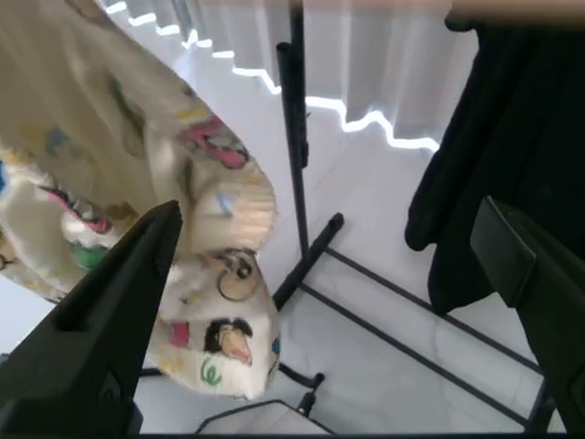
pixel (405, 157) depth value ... 139.5 centimetres
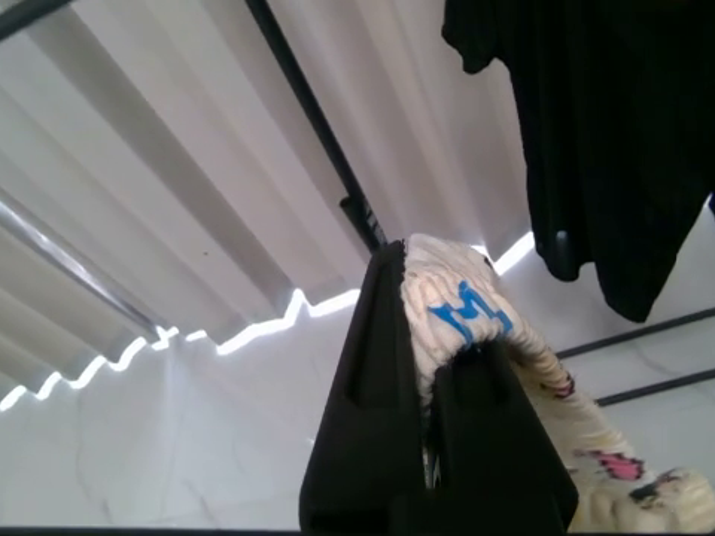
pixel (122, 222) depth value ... 133.5 centimetres
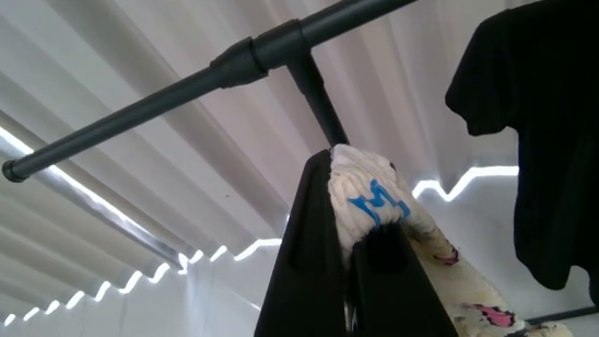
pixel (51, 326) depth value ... 177.1 centimetres
